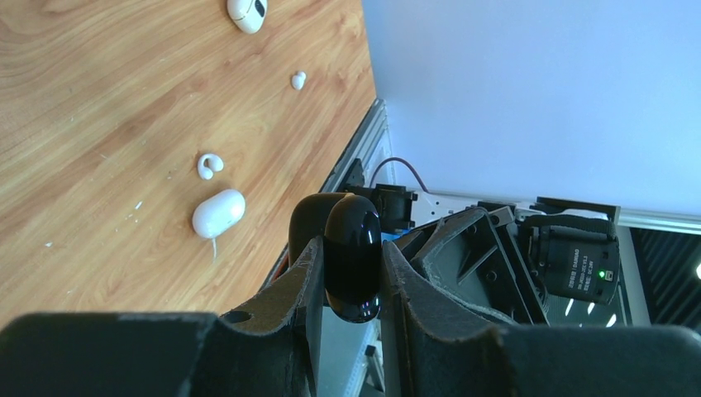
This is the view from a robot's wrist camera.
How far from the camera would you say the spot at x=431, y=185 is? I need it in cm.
approximately 101.4 centimetres

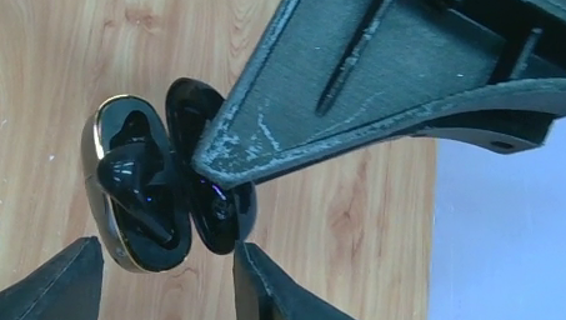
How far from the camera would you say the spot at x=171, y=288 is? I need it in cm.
approximately 40.9 centimetres

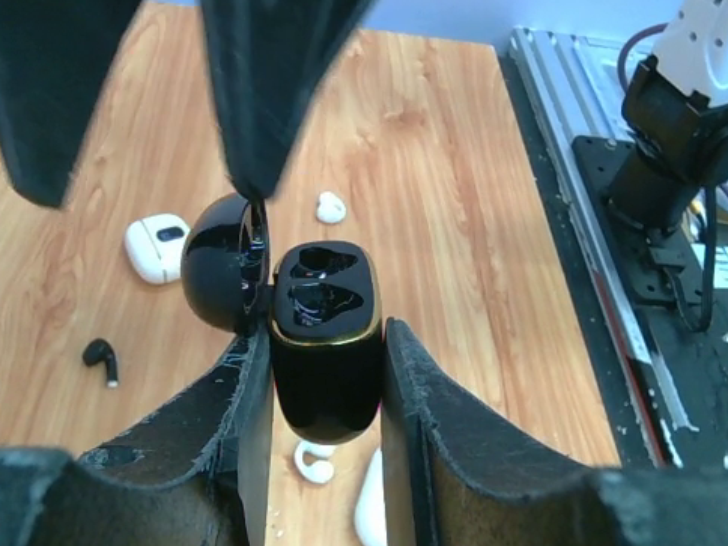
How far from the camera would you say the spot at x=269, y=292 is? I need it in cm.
approximately 13.4 centimetres

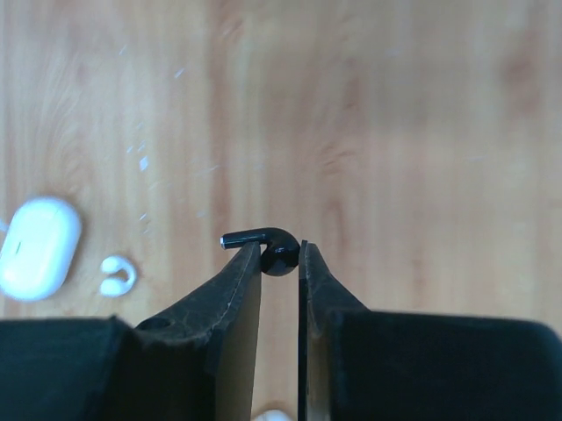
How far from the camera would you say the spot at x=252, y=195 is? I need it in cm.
approximately 29.4 centimetres

